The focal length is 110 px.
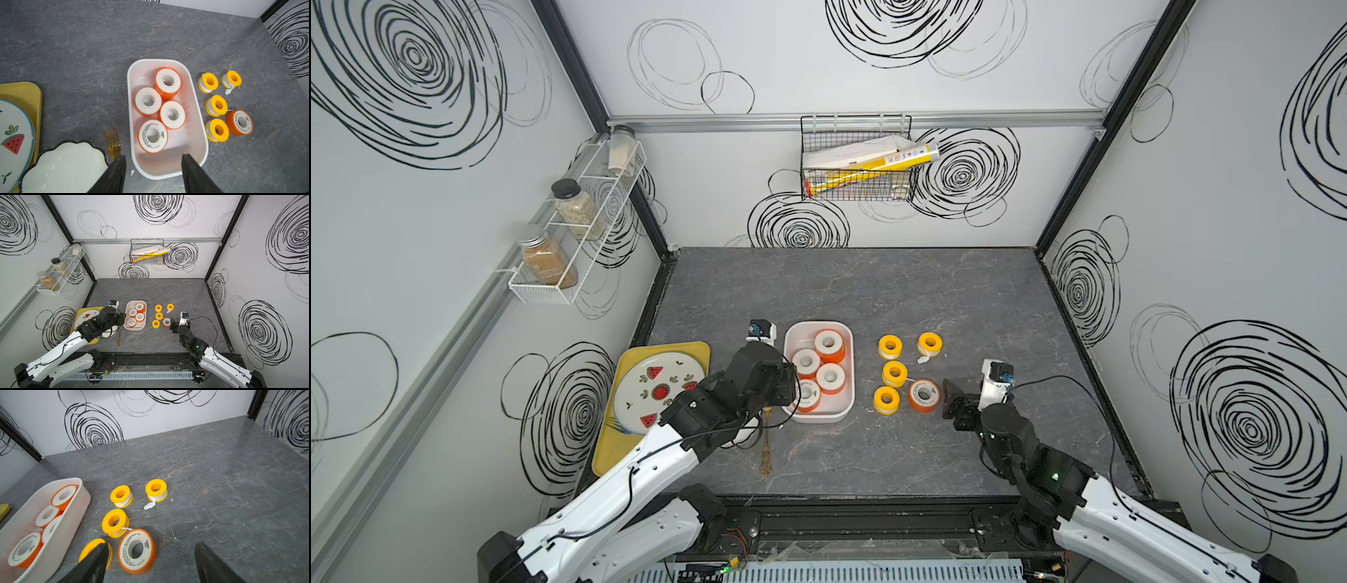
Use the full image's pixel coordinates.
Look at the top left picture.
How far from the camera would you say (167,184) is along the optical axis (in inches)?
9.87

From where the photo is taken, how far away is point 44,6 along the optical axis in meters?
0.340

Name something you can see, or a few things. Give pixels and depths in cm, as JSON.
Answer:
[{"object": "table", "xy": [75, 49], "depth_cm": 31.4}]

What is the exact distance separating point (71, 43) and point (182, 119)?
0.377 m

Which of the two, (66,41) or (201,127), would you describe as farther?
(66,41)

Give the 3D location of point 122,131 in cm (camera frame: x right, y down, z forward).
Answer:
(-7.8, 7.9, 26.8)

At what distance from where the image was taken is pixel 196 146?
26.0cm

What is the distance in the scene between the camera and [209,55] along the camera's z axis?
421mm

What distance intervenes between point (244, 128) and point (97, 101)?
1.376ft

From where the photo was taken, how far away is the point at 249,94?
1.301 feet

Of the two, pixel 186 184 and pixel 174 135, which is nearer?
pixel 186 184

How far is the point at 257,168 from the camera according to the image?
1.012 feet

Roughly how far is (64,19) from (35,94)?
0.803 ft

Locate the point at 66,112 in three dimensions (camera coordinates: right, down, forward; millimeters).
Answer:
(-208, 33, 257)

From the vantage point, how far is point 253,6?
562mm

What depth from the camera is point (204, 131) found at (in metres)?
0.243

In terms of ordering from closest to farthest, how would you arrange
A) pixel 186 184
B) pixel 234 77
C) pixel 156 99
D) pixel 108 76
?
1. pixel 186 184
2. pixel 156 99
3. pixel 108 76
4. pixel 234 77

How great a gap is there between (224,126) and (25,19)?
63.9 centimetres
